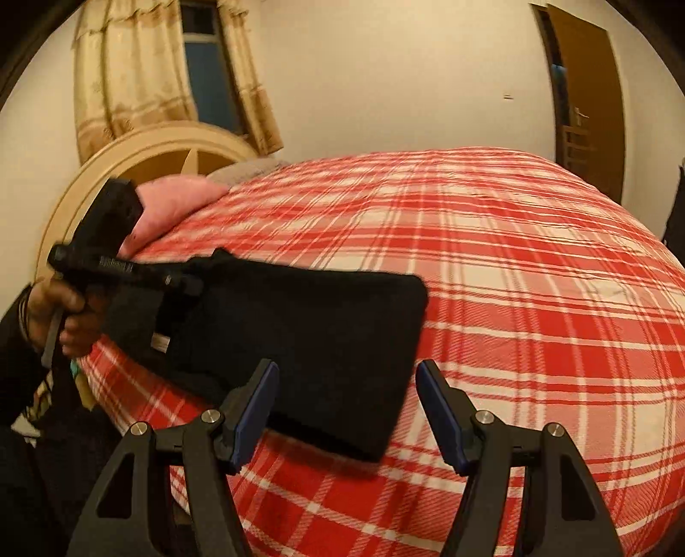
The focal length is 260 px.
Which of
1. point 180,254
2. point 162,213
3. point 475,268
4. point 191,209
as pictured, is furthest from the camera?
point 191,209

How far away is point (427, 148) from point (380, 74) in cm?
77.4

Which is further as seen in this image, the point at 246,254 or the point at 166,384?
the point at 246,254

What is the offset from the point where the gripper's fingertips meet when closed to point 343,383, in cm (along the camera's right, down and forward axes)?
(-0.2, 2.4, 4.2)

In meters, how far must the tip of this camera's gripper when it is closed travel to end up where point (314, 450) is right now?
0.075

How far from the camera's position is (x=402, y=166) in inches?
32.78

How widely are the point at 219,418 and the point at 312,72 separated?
8.647ft

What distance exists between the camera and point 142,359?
0.801 feet

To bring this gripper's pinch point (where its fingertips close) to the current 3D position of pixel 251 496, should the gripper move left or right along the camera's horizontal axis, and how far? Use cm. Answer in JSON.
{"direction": "left", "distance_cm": 6.4}

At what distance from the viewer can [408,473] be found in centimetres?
12.8

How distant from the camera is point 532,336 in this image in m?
0.173

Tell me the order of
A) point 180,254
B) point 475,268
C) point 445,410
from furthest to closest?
point 180,254, point 475,268, point 445,410

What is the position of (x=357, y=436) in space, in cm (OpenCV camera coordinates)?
(0.8, 8.7, 14.4)

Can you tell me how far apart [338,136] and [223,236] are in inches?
78.61

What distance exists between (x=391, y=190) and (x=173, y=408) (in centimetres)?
56.9

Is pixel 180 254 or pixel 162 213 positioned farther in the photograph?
pixel 162 213

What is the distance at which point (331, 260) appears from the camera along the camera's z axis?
0.339 meters

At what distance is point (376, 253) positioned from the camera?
32.9cm

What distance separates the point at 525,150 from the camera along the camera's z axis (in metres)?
1.593

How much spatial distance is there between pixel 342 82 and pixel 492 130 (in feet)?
4.412

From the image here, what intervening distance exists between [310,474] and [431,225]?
36.0 cm

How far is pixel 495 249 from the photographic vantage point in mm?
290

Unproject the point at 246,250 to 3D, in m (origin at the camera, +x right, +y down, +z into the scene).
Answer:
(-0.178, -0.078, 0.445)

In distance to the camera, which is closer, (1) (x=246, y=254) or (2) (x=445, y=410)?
(2) (x=445, y=410)

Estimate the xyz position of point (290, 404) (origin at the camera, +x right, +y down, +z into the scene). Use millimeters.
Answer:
(-38, 75, 166)

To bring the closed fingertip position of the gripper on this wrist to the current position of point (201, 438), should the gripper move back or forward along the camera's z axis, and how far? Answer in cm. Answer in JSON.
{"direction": "back", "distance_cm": 7.0}

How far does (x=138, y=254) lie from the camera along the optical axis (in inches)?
25.65
